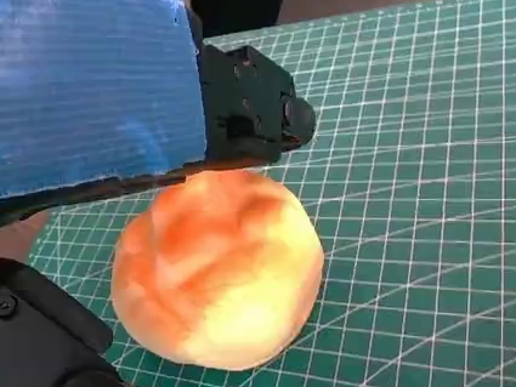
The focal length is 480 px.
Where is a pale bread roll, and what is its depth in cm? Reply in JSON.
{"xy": [219, 268], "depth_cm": 14.9}
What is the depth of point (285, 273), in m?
0.15
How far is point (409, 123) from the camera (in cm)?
20.8
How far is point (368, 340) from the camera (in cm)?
16.2
